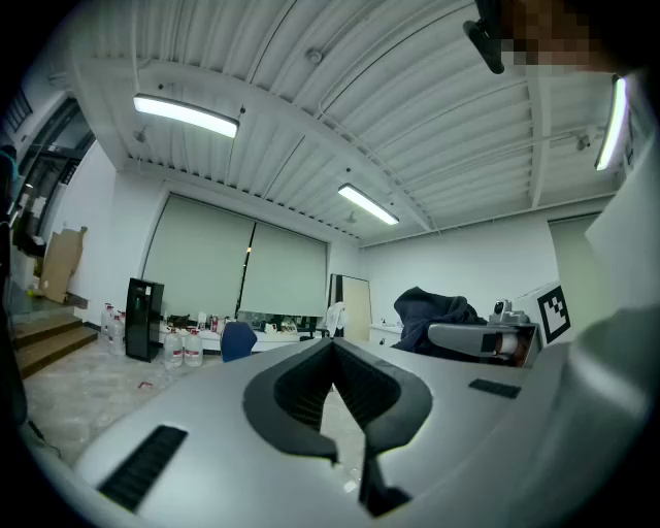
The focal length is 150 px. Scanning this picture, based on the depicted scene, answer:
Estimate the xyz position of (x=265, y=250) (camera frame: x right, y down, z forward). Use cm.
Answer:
(-139.6, -29.7, 307.1)

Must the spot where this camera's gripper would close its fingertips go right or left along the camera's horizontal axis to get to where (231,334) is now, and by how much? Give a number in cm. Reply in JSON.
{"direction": "left", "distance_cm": 120.1}

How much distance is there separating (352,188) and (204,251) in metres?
2.72

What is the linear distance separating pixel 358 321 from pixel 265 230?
2919 millimetres

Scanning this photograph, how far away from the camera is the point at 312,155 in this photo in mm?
1745

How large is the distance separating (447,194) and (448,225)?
33.00 inches

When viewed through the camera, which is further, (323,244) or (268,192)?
(323,244)

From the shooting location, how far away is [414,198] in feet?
7.58

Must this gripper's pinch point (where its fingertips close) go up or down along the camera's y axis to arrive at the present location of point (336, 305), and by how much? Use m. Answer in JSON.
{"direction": "down", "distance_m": 0.775}

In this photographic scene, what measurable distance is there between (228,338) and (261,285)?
1523mm

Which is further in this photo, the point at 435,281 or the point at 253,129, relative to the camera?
the point at 435,281

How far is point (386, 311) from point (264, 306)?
2735 mm

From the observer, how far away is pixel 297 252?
352.2cm

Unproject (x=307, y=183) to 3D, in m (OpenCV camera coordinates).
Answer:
(-0.396, -1.295, 2.288)

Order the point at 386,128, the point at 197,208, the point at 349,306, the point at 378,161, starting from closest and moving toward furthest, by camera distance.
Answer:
the point at 386,128 → the point at 378,161 → the point at 197,208 → the point at 349,306

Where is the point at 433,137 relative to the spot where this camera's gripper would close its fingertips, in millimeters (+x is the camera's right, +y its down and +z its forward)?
(1075, -1417, 1106)

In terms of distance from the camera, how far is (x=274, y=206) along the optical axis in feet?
9.77

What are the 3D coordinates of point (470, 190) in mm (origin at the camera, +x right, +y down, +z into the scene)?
(2111, -1136, 1778)

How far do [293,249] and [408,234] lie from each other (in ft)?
8.72

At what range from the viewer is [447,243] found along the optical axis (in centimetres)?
274.5

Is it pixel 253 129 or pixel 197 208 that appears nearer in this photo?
pixel 253 129

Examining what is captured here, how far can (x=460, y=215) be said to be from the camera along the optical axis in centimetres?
244.9

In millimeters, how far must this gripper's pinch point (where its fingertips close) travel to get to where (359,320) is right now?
3692

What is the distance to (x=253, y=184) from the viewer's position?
7.782 ft

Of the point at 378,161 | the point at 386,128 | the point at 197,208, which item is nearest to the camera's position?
the point at 386,128

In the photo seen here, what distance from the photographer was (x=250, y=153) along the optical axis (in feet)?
5.64

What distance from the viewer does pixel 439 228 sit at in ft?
9.03
